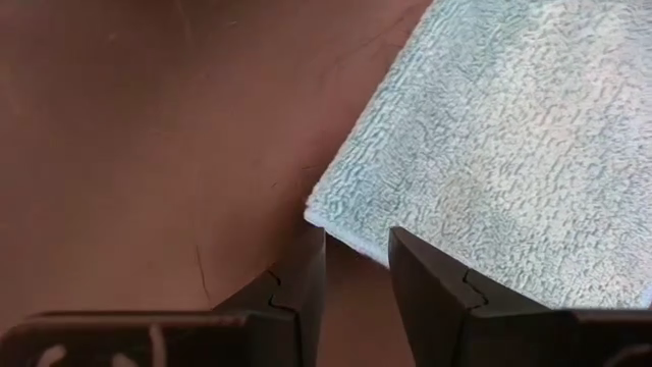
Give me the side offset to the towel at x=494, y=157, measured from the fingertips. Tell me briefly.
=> About 0.064 m right.
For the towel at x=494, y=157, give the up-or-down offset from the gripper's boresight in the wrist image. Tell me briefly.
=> 0.017 m up relative to the gripper axis.
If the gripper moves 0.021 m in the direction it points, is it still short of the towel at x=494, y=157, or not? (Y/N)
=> Y
